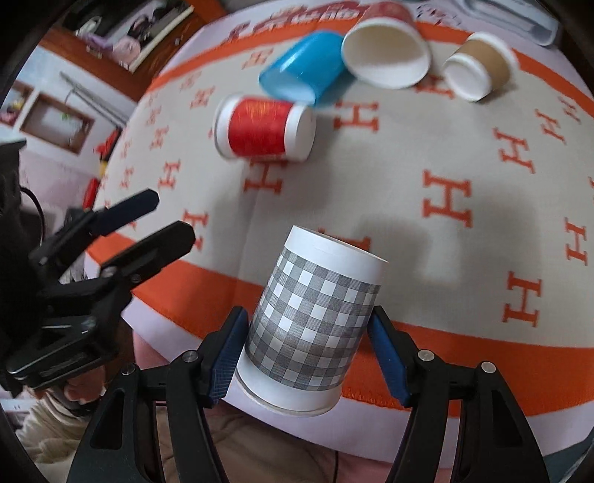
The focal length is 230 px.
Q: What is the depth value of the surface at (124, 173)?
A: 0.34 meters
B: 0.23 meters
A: A
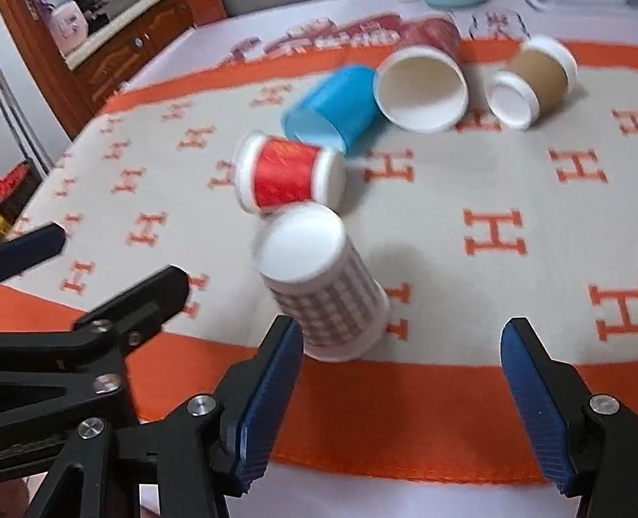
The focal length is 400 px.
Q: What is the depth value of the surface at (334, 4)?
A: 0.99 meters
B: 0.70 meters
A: B
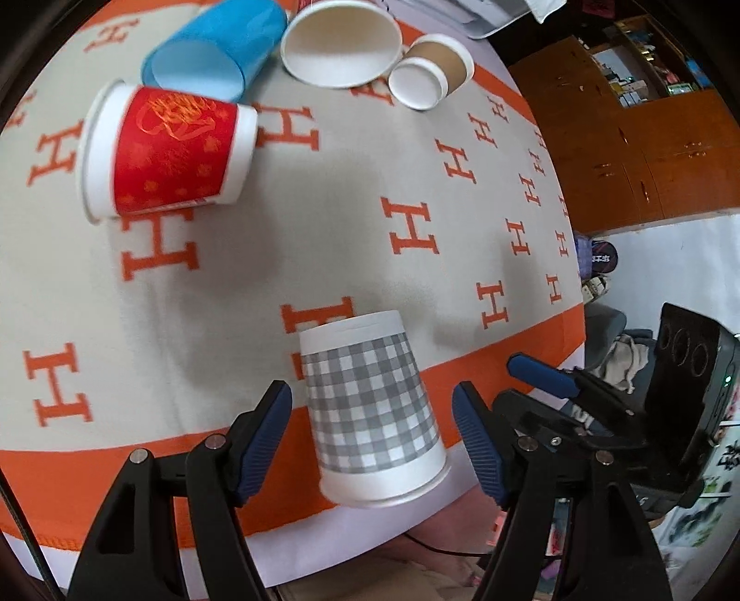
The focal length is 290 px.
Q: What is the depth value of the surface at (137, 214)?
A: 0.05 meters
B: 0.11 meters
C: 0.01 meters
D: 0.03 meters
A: B
